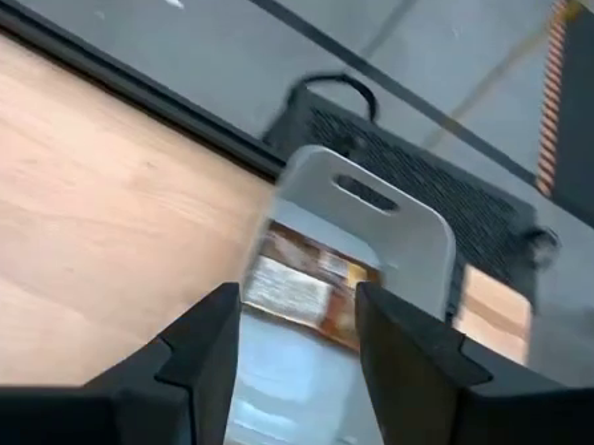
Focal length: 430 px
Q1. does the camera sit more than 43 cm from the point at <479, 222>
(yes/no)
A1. Yes

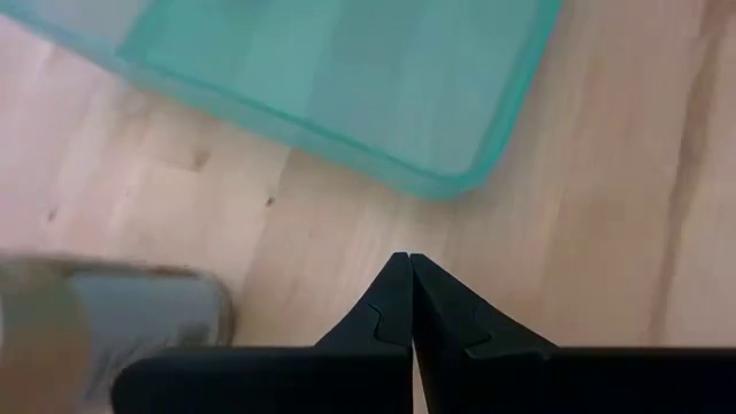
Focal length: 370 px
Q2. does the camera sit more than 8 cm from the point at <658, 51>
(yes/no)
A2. Yes

